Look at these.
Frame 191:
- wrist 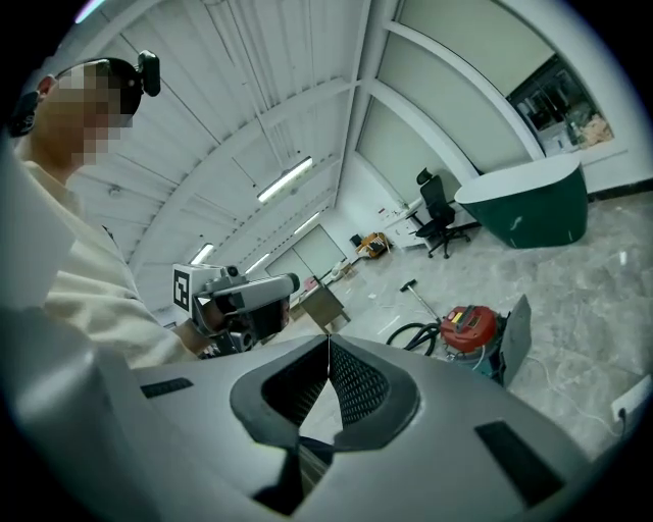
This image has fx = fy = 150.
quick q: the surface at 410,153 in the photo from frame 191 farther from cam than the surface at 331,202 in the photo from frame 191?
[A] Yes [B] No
B
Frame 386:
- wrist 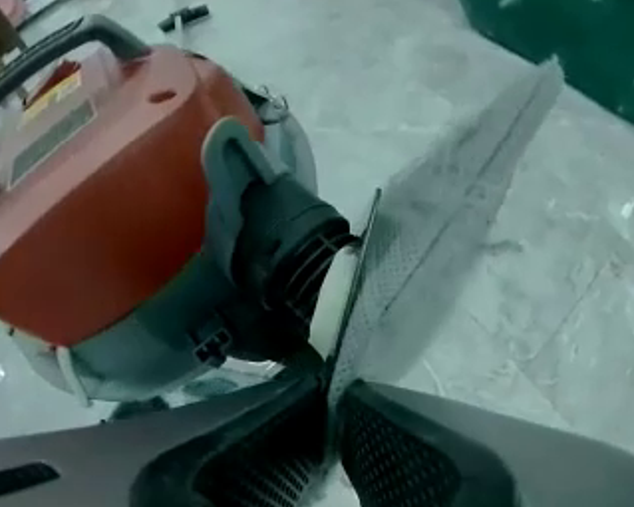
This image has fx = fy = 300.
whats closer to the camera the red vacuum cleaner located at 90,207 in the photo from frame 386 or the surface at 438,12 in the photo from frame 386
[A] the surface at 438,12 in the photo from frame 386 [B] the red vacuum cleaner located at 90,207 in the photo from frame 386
B
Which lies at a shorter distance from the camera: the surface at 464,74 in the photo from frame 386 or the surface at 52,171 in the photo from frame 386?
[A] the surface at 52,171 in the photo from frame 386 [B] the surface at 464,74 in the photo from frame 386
A
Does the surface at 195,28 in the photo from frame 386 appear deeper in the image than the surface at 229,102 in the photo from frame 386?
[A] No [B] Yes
B
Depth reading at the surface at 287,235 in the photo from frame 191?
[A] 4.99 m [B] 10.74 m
A
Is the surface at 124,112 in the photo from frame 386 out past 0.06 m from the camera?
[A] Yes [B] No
A
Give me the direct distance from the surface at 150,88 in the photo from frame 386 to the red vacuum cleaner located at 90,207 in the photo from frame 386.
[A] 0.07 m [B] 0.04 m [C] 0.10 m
A
